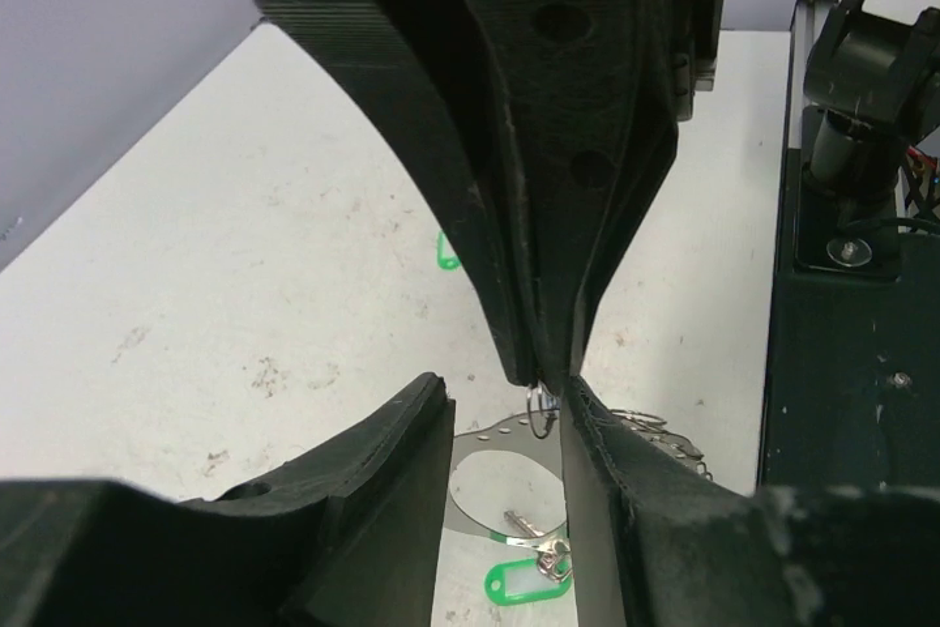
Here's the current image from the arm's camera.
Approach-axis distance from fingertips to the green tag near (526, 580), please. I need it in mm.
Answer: 7 mm
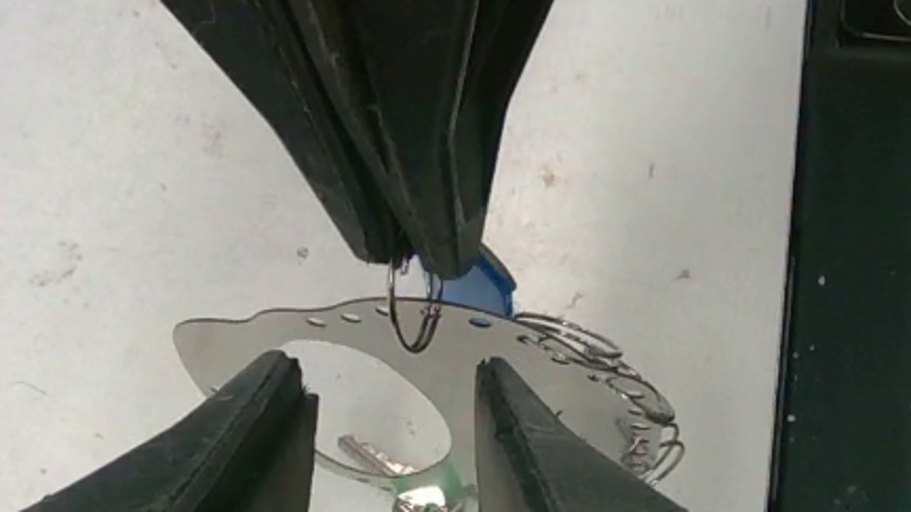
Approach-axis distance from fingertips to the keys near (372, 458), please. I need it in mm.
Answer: 80 mm
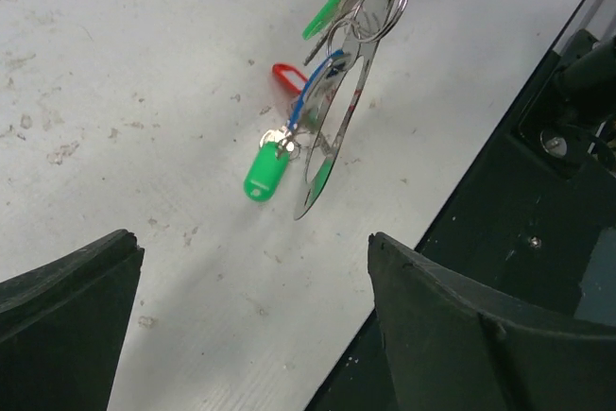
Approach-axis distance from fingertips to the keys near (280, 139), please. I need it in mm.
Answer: 141 mm
